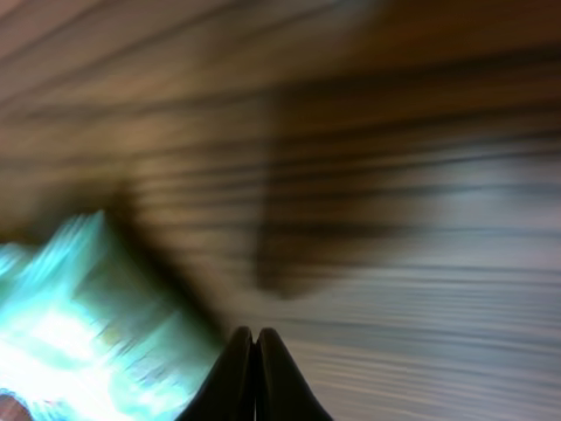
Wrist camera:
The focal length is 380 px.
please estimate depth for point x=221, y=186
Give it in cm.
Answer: 8.4 cm
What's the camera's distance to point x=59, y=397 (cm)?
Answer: 10.3 cm
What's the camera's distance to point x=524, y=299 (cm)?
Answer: 8.1 cm
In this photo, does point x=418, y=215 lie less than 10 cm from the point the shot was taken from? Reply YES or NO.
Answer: YES
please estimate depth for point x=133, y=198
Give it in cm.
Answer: 9.5 cm
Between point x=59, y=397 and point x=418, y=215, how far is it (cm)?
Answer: 10.7 cm
